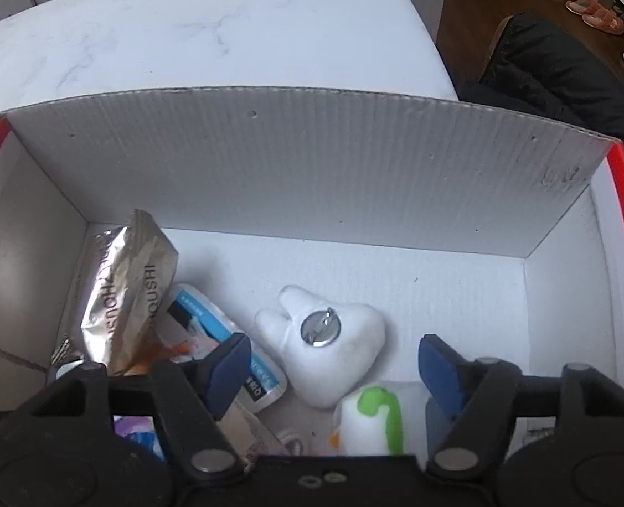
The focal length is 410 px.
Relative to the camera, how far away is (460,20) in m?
1.48

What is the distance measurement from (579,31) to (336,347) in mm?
2157

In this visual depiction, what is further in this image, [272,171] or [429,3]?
[429,3]

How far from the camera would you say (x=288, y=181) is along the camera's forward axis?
183mm

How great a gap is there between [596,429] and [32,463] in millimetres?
96

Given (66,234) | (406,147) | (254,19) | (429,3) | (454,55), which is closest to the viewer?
(406,147)

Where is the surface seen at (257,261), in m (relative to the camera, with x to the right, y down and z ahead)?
(-0.029, 0.004, 0.223)

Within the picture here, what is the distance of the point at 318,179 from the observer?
17.9cm

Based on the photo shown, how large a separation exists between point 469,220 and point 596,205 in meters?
0.07

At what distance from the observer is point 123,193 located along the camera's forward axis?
20.5 cm

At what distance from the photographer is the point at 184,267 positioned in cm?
22.4

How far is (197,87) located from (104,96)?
0.04 metres

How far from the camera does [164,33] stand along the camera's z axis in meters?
0.33

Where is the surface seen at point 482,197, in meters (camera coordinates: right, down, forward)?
(0.076, -0.025, 0.172)

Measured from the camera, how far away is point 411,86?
0.28 metres

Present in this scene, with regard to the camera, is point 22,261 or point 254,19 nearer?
point 22,261

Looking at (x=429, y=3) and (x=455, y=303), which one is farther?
(x=429, y=3)

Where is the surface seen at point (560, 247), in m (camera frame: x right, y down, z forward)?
(0.117, -0.003, 0.170)

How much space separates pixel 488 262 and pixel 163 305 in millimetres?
173

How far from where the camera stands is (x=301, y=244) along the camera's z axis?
0.23 metres

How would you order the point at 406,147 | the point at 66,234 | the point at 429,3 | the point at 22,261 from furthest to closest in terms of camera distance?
the point at 429,3 > the point at 66,234 > the point at 22,261 > the point at 406,147

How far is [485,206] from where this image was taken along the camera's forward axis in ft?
0.58

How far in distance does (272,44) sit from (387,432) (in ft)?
0.99
